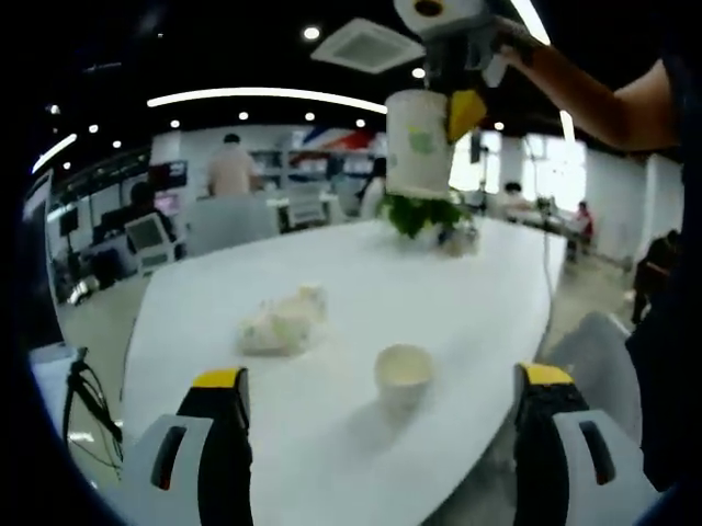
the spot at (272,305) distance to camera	43 centimetres
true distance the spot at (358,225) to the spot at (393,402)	122 centimetres
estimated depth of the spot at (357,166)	589 centimetres
